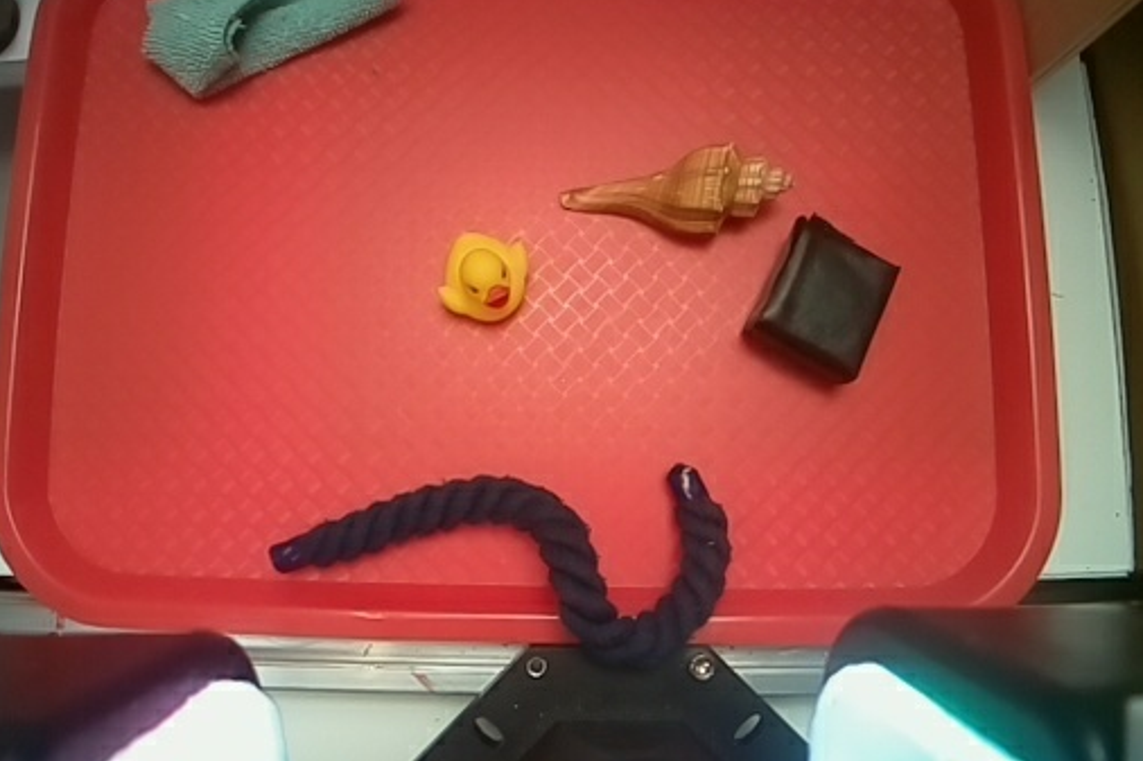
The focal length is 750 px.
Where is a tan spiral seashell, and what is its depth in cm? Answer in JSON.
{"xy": [690, 190], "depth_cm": 27.4}
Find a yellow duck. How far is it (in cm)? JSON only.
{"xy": [482, 274], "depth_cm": 27.4}
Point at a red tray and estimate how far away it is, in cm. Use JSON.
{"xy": [238, 312], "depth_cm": 29.7}
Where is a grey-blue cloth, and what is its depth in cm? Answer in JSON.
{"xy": [263, 3], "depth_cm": 29.7}
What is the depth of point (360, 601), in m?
0.277
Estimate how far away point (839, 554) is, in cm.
28.2
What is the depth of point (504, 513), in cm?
27.5
